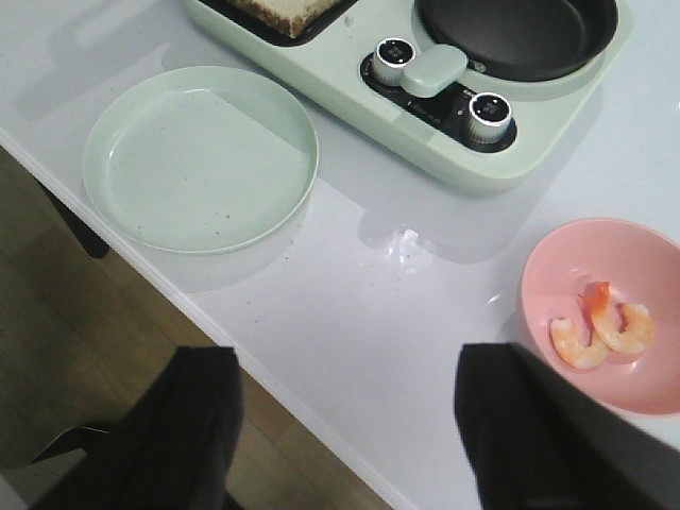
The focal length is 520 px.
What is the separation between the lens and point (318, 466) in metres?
1.058

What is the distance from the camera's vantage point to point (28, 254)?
1.253m

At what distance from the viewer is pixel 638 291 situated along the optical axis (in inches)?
14.94

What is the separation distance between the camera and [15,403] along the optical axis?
109.6 centimetres

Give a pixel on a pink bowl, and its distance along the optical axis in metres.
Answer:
(609, 266), 0.381 metres

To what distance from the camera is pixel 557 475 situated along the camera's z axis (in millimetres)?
77

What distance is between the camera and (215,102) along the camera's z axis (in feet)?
1.519

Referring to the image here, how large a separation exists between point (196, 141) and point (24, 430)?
93.6 centimetres

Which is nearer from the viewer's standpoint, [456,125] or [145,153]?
[456,125]

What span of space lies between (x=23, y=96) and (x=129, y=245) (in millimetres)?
190

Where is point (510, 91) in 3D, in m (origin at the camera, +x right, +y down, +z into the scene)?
(0.136, -0.118, 0.413)

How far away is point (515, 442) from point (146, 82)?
0.446 metres

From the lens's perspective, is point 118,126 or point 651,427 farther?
point 118,126

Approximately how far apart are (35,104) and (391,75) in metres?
0.314

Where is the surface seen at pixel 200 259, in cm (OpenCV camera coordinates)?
(-10.4, 1.3, 39.9)

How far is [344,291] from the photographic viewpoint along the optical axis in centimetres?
39.4

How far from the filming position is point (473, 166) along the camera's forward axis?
37.9cm
